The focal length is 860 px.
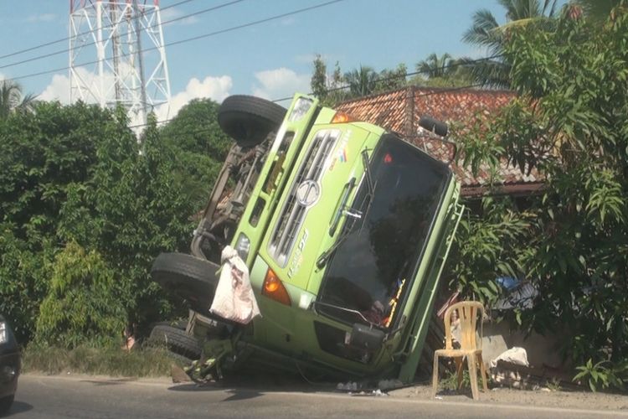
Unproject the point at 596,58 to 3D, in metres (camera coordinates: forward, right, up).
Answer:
(9.13, 3.00, 1.61)

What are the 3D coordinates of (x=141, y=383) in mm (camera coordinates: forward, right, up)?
(10945, -2191, -2213)

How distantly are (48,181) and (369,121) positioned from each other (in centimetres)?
613

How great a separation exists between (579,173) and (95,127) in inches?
361

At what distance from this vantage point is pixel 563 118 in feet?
29.6

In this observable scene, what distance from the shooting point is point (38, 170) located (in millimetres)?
14695

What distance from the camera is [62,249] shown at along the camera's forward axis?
45.8 ft

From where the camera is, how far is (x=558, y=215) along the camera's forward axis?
9758mm

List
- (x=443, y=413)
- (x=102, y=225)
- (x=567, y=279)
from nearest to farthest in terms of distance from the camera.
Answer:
(x=443, y=413), (x=567, y=279), (x=102, y=225)

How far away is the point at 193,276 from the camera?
885cm

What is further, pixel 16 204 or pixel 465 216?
pixel 16 204

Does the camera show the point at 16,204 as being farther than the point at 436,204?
Yes

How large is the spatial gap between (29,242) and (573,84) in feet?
30.6

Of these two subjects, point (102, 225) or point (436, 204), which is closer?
point (436, 204)

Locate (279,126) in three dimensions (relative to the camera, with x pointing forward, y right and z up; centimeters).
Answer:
(978, -40, 94)

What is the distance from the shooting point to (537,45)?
30.9 feet

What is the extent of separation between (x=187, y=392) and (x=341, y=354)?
1.96m

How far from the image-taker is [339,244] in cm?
838

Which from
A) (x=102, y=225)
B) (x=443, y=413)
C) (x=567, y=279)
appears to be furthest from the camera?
(x=102, y=225)

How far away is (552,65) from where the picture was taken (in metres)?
9.34

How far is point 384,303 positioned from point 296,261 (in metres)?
1.01

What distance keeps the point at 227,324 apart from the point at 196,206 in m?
4.59

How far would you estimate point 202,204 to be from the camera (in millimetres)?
14695
